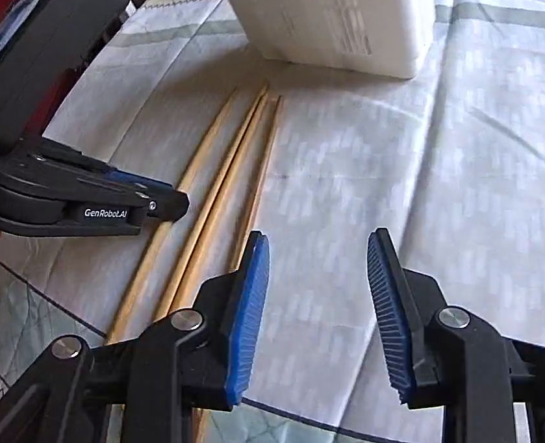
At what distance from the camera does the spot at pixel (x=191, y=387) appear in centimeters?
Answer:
Depth: 7.2 centimetres.
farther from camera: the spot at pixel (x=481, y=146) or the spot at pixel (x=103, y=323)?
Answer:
Farther: the spot at pixel (x=103, y=323)
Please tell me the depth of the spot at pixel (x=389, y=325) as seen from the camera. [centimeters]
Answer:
Somewhere near 9.1 centimetres.
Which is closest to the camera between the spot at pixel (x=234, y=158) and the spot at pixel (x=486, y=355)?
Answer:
The closer one is the spot at pixel (x=486, y=355).
